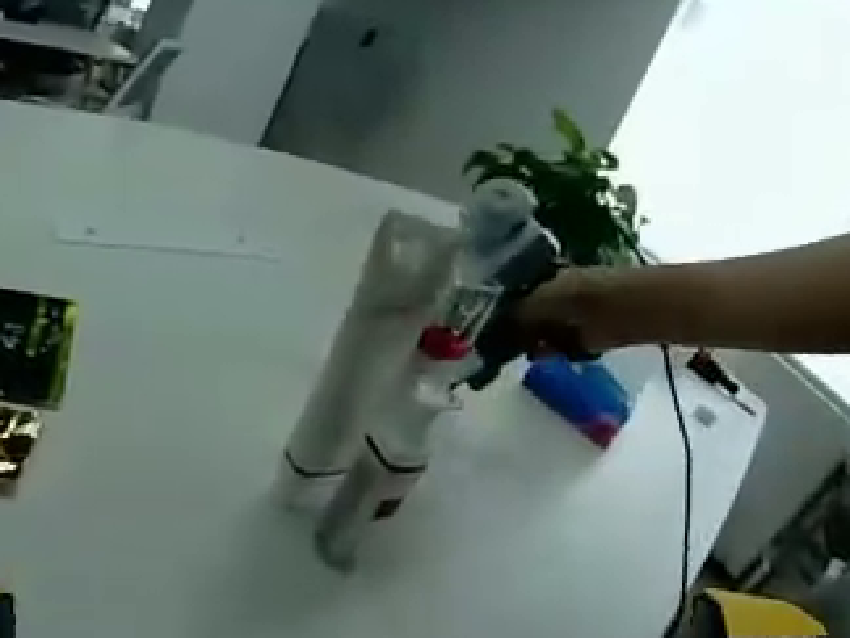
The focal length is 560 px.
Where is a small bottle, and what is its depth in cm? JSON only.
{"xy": [389, 463], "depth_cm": 26.8}
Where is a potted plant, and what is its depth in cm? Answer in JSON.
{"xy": [594, 219], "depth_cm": 96.9}
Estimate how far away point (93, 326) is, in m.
0.393
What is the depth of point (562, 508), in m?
0.457
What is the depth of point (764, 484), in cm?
184.0
